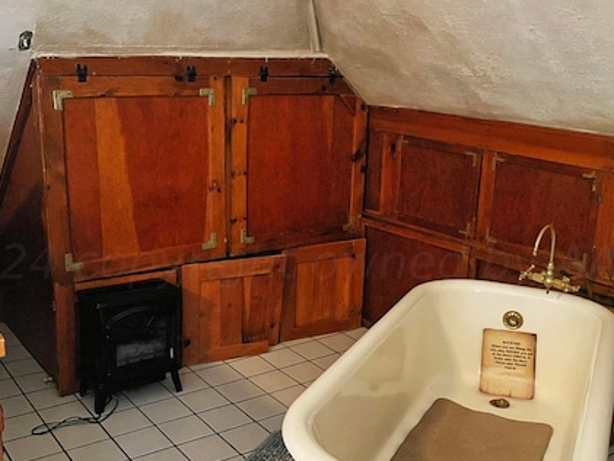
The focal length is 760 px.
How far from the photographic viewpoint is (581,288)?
10.2 feet

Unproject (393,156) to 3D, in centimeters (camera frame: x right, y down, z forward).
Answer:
(44, -38, 394)

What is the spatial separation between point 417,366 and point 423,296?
11.0 inches

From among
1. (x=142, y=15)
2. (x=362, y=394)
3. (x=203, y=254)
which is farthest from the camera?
(x=203, y=254)

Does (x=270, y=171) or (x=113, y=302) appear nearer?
(x=113, y=302)

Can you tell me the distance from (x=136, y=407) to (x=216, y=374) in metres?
0.48

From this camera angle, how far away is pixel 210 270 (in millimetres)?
3624

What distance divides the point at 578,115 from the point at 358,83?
1214 millimetres

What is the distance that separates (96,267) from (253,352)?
0.94 meters

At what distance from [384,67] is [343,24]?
288 millimetres

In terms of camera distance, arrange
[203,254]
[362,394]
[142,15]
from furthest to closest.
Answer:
[203,254]
[142,15]
[362,394]

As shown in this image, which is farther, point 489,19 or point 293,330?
point 293,330

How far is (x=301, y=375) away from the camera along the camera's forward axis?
363cm

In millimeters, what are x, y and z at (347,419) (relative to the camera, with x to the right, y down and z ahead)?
(125, 582, 2316)

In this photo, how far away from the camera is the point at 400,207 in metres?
3.96

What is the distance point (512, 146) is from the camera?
3.31 metres

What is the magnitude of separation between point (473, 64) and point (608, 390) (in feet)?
4.46

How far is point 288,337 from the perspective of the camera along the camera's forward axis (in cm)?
403

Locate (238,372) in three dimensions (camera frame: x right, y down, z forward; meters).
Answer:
(-0.33, 0.69, 3.64)

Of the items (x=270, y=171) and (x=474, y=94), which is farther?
(x=270, y=171)

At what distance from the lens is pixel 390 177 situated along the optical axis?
13.1 feet

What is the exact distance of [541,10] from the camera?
244 cm

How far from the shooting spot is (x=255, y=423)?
10.3 ft
